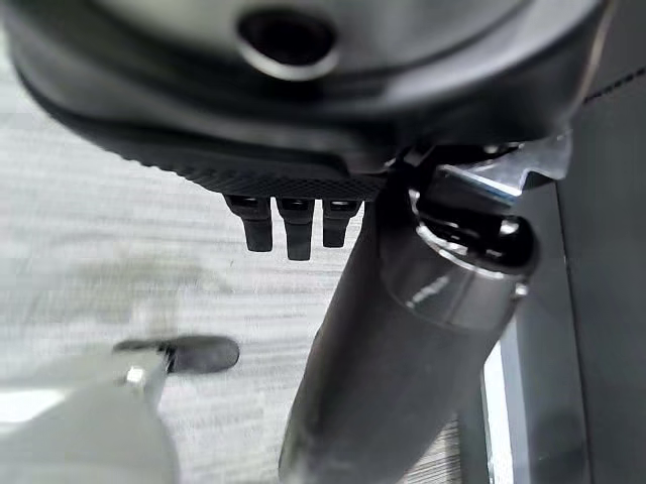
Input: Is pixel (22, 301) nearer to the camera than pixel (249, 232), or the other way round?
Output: Pixel (249, 232).
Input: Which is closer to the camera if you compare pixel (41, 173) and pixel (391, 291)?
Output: Pixel (391, 291).
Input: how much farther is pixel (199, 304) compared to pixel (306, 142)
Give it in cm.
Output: Roughly 49.6 centimeters.
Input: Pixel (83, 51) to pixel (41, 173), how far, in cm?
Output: Roughly 64.9 centimeters.
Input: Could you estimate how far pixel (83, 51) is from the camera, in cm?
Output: Roughly 4.5 centimeters.
